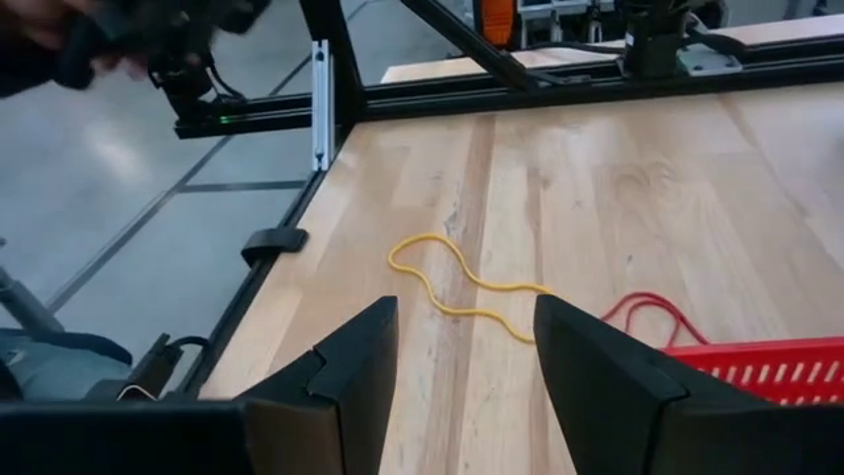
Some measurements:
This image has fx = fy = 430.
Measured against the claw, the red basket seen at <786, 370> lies right.
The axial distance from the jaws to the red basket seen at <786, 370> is 0.065 meters.
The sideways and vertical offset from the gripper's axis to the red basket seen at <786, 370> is 0.155 meters right and 0.068 meters down.
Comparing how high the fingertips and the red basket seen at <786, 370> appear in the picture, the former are higher.
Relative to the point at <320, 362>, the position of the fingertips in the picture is higher.
